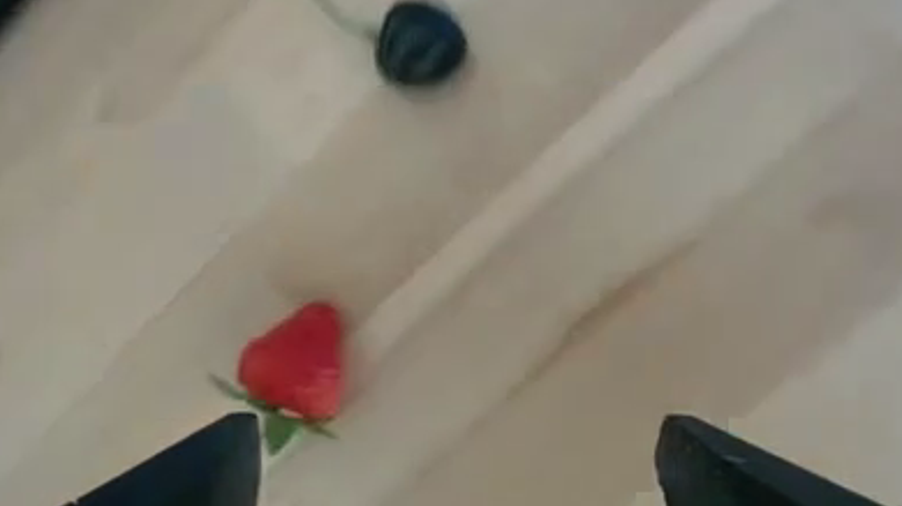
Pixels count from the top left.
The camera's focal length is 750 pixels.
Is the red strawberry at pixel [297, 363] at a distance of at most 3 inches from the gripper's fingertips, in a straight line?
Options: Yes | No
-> No
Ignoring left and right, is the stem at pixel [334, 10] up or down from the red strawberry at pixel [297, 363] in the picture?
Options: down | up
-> up
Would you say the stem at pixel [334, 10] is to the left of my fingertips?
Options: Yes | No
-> Yes
